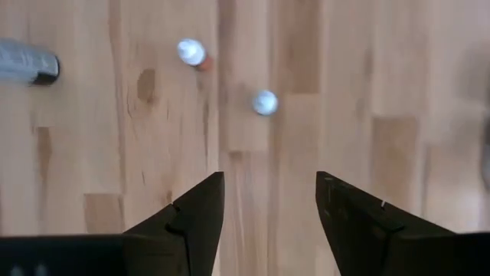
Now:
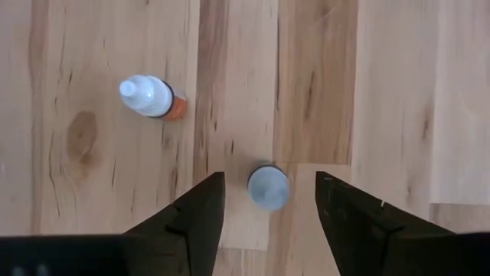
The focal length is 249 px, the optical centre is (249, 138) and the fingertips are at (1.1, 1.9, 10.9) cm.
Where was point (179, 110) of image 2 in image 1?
[207, 63]
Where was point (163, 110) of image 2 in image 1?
[199, 61]
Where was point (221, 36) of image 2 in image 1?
[232, 14]
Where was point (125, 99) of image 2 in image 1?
[179, 51]
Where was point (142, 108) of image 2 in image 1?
[187, 58]
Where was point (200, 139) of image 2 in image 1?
[221, 82]
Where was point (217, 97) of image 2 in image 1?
[231, 54]
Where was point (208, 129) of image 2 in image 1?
[227, 75]
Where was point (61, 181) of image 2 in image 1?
[136, 115]
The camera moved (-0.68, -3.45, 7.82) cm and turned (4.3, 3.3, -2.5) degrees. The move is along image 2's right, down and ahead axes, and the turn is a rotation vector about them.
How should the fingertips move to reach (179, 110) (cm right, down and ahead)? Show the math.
Same point in image 1: (207, 63)
Lens distortion: small
Corrected for the turn = (207, 63) rotated by (-4.3, -3.3, 2.5) degrees = (196, 80)
Shift in y = 80 - 110 = -30 px
Pixels from centre = 80 - 138 = -58 px
Depth = (focal length × move down - pixels from centre × move ahead) / shift = (249 × (-3.45) - (-58) × 7.82) / (-30) = (-859.05 - (-453.56)) / (-30) = -405.49 / (-30) = 13.5 cm
Right of the camera = (x - centre x) × depth / focal length = (179 - 249) × 13.5 / 249 = -3.8 cm
Down from the camera = (y - centre y) × depth / focal length = (110 - 138) × 13.5 / 249 = -1.5 cm
Offset = (right, down, depth) - fingertips = (-3.8, -1.5, 13.5) - (1.1, 1.9, 10.9) = (-4.9, -3.4, 2.6) cm
Between the fingers? no
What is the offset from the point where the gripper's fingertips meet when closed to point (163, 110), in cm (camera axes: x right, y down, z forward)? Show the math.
Same point in image 1: (199, 61)
Lens distortion: small
Corrected for the turn = (199, 61) rotated by (-4.3, -3.3, 2.5) degrees = (188, 78)
Shift in y = 78 - 110 = -32 px
Pixels from centre = 78 - 138 = -60 px
Depth = (focal length × move down - pixels from centre × move ahead) / shift = (249 × (-3.45) - (-60) × 7.82) / (-32) = (-859.05 - (-469.2)) / (-32) = -389.85 / (-32) = 12.2 cm
Right of the camera = (x - centre x) × depth / focal length = (163 - 249) × 12.2 / 249 = -4.2 cm
Down from the camera = (y - centre y) × depth / focal length = (110 - 138) × 12.2 / 249 = -1.4 cm
Offset = (right, down, depth) - fingertips = (-4.2, -1.4, 12.2) - (1.1, 1.9, 10.9) = (-5.3, -3.3, 1.3) cm
Between the fingers? no
